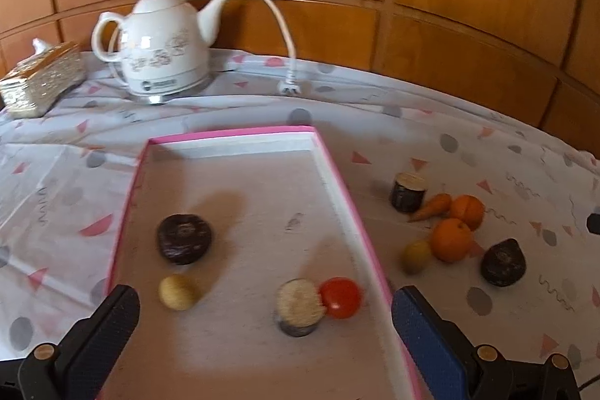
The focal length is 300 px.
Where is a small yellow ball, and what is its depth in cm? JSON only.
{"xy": [178, 291], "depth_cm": 19.3}
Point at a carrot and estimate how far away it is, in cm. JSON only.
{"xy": [432, 206], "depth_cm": 27.8}
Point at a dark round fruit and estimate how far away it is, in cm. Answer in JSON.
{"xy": [184, 238], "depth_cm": 22.5}
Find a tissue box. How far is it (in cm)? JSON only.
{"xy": [40, 81], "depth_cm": 43.0}
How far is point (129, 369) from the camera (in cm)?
16.8
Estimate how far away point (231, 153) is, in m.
0.336
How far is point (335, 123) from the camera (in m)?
0.380
